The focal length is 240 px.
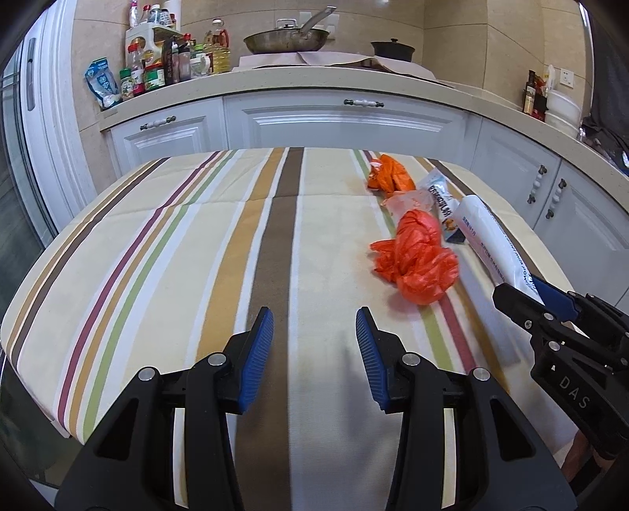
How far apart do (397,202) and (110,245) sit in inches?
13.41

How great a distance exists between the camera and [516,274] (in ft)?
0.417

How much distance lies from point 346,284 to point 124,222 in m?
0.307

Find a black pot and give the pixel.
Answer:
[393, 49]

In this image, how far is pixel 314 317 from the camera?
0.541 ft

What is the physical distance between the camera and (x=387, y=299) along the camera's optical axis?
176 millimetres

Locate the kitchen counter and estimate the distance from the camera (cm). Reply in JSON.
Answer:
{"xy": [315, 83], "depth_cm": 52.8}

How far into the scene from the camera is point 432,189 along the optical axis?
0.888ft

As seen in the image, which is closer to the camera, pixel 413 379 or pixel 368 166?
pixel 413 379

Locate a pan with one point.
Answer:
(287, 39)

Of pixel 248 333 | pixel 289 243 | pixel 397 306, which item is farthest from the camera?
pixel 289 243

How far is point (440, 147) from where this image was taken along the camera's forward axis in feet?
2.343

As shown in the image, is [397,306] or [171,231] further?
[171,231]

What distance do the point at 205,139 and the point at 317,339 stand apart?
659 mm

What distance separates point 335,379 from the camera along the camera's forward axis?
0.430ft

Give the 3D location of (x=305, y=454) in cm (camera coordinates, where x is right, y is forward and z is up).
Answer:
(-0.6, 9.5, -10.5)

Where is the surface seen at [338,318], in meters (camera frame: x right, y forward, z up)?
(0.016, 0.164, -0.045)

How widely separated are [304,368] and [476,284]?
0.545 ft

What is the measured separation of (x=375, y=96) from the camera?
0.577m

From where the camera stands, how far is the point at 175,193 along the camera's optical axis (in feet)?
1.025
